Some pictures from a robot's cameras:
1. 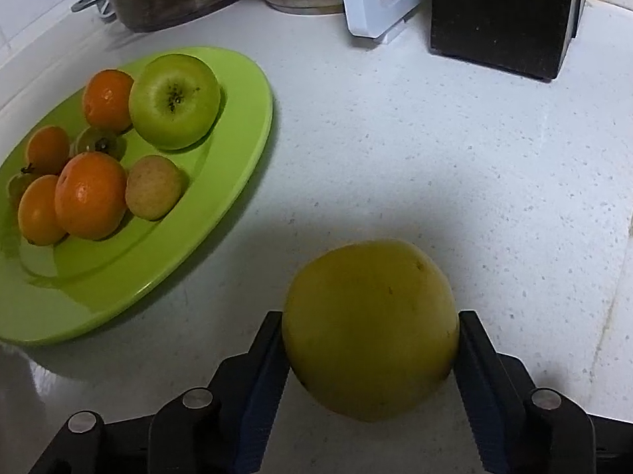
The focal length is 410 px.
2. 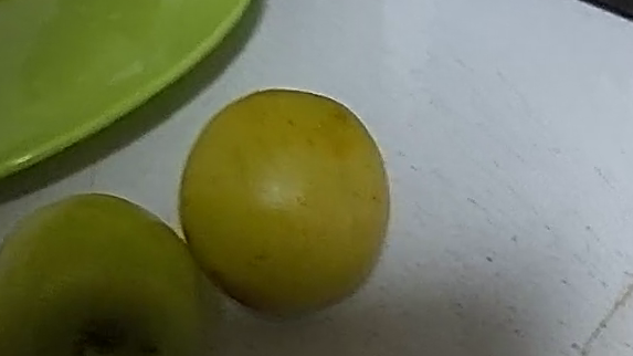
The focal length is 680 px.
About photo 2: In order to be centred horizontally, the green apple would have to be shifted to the right.
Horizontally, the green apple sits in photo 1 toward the left.
